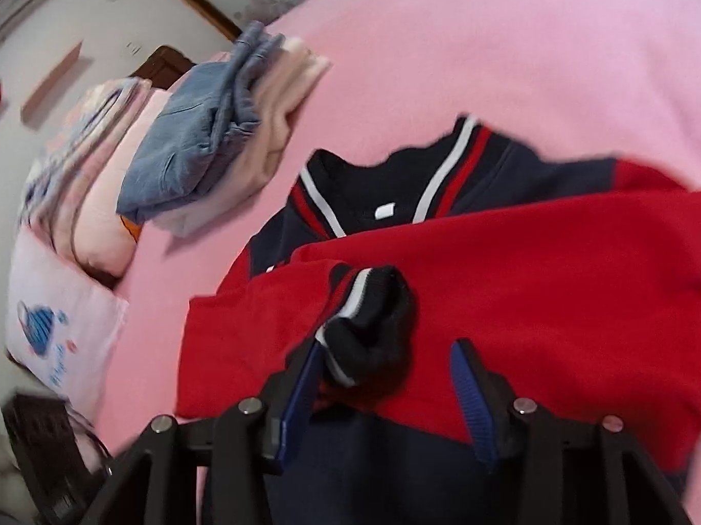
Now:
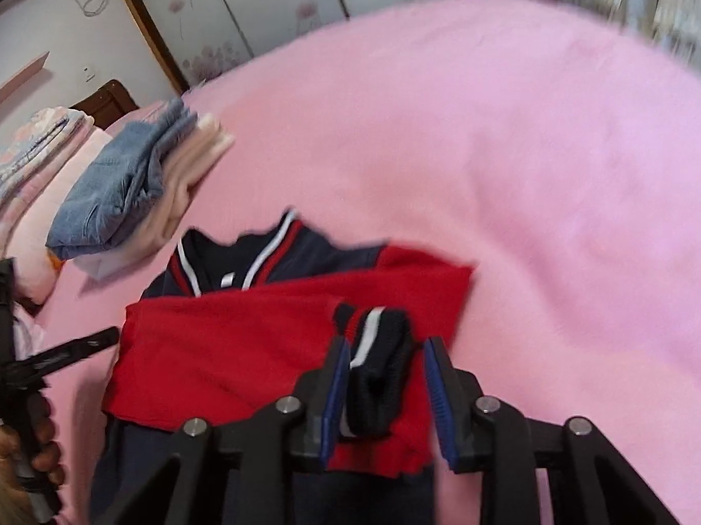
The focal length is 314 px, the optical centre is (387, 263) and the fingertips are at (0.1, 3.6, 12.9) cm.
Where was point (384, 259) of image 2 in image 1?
[621, 177]
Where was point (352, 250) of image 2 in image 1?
[571, 165]
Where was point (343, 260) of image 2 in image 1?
[564, 177]
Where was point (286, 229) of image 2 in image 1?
[467, 139]
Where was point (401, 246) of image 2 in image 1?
[633, 161]
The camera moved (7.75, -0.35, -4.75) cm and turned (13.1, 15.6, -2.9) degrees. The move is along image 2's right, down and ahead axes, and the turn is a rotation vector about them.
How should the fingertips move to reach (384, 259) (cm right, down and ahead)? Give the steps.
In image 1: (621, 177)
Lens distortion: too large to triangulate
Estimated depth ≈ 18.8 cm
Right of the camera = (x - centre x) · depth / focal length = (384 - 387) · 18.8 / 314 = -0.2 cm
Down from the camera = (y - centre y) · depth / focal length = (259 - 263) · 18.8 / 314 = -0.2 cm
From the fingertips = (right, down, depth) - fingertips = (-0.2, -0.2, 18.8) - (0.1, 3.6, 12.9) = (-0.3, -3.8, 5.9) cm
If I closed now, would that point be between the fingertips? no
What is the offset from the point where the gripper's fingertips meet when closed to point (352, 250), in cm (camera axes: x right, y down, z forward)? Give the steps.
In image 1: (571, 165)
Lens distortion: too large to triangulate
Estimated depth ≈ 20.8 cm
Right of the camera = (x - centre x) · depth / focal length = (352 - 387) · 20.8 / 314 = -2.3 cm
Down from the camera = (y - centre y) · depth / focal length = (250 - 263) · 20.8 / 314 = -0.9 cm
From the fingertips = (right, down, depth) - fingertips = (-2.3, -0.9, 20.8) - (0.1, 3.6, 12.9) = (-2.4, -4.5, 7.9) cm
If I closed now, would that point be between the fingertips? no
